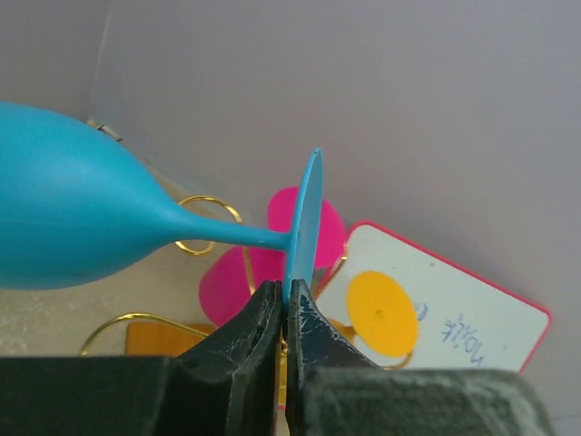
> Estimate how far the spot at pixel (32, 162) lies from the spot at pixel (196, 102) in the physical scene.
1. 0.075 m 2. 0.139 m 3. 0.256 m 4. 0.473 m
4. 0.473 m
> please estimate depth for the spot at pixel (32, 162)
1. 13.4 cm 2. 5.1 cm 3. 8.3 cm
1. 13.4 cm
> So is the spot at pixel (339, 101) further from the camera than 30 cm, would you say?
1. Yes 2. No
1. Yes
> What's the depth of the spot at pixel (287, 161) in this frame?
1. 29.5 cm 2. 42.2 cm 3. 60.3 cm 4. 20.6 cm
3. 60.3 cm
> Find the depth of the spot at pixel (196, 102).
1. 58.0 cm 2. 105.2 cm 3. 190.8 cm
1. 58.0 cm
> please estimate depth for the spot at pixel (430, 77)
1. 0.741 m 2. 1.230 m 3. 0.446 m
3. 0.446 m
